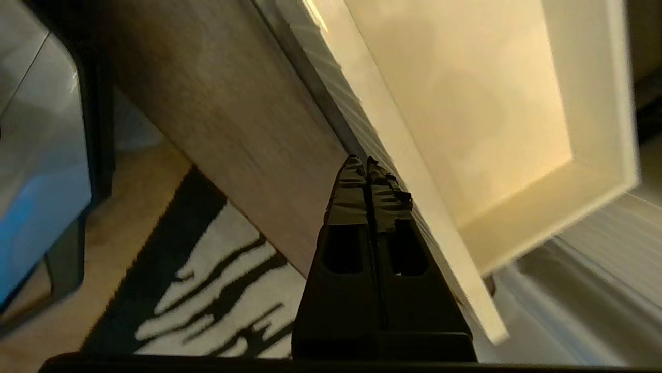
| nearer item, pixel column 73, row 333 vs pixel column 639, row 256 | pixel column 639, row 256 |
| distance camera to pixel column 604, row 325 | 23.9 inches |
| distant one of pixel column 106, row 97, pixel column 193, row 292 | pixel column 193, row 292 |
| pixel column 493, row 53 range from camera | 12.2 inches |
